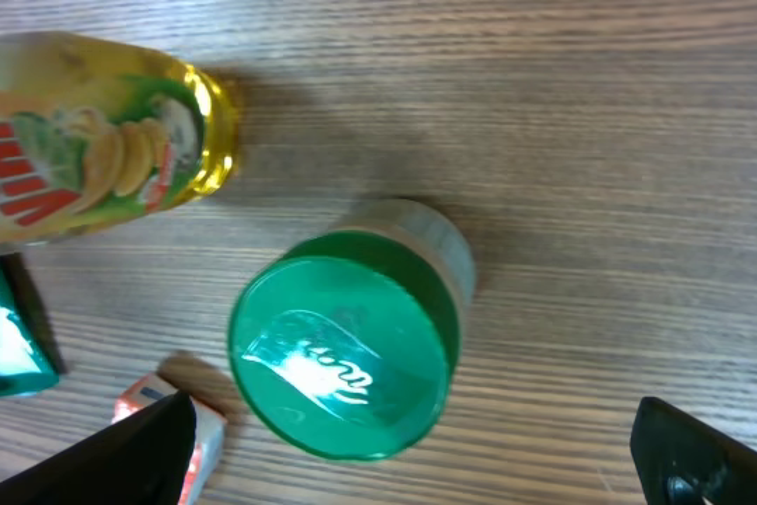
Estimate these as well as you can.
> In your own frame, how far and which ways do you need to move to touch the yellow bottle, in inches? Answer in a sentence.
Go 3.7in left, 2.0in up and 2.7in forward.
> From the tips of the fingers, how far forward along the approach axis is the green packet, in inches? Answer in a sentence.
I'd say 5.5in.
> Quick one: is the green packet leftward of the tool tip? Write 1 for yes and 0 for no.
1
